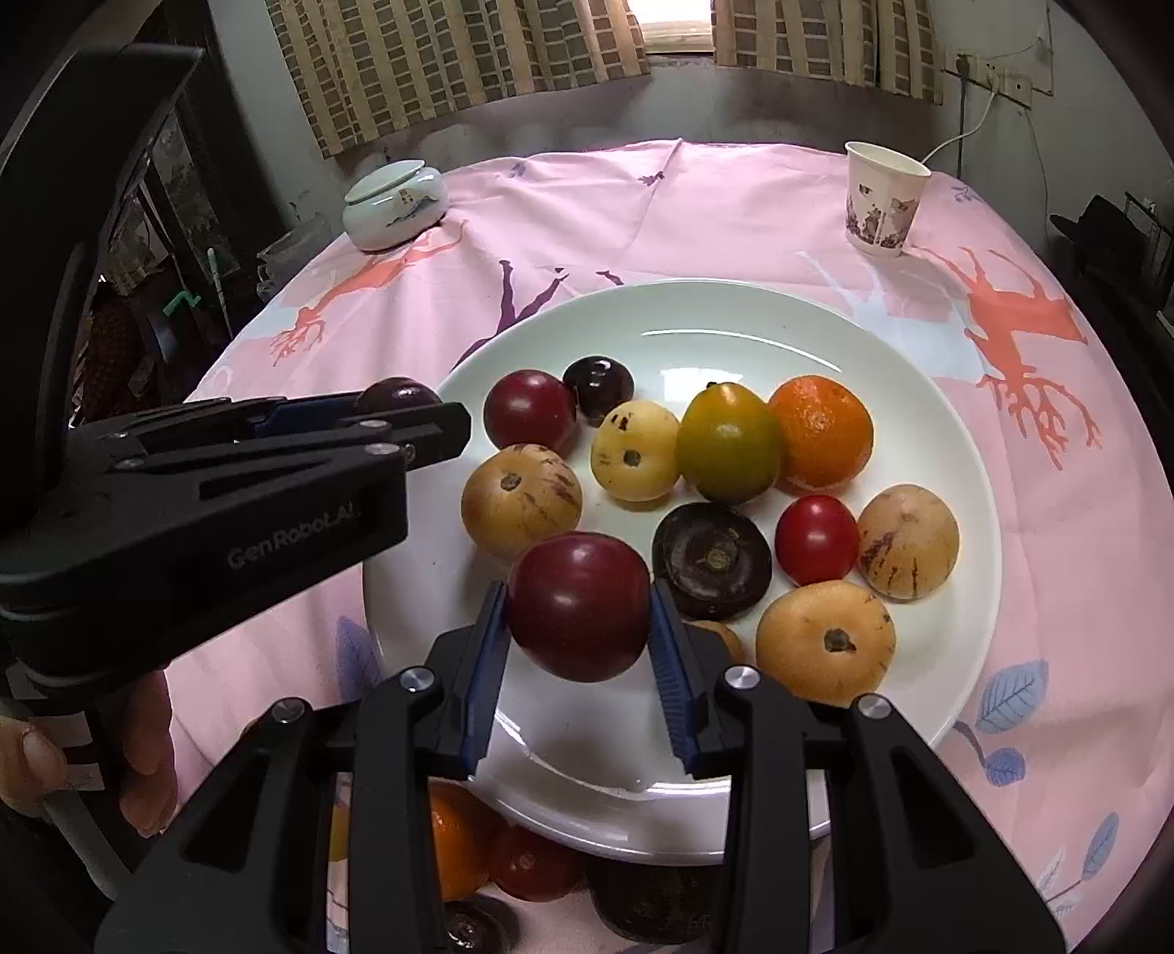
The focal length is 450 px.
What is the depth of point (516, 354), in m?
0.225
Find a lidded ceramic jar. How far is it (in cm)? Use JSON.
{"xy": [395, 195], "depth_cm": 40.5}
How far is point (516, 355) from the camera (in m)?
0.225
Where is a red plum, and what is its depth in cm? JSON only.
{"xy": [580, 606], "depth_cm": 10.2}
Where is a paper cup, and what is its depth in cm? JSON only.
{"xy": [885, 199], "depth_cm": 22.7}
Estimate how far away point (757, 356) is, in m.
0.210
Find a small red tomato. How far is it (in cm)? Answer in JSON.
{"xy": [817, 538], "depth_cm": 13.5}
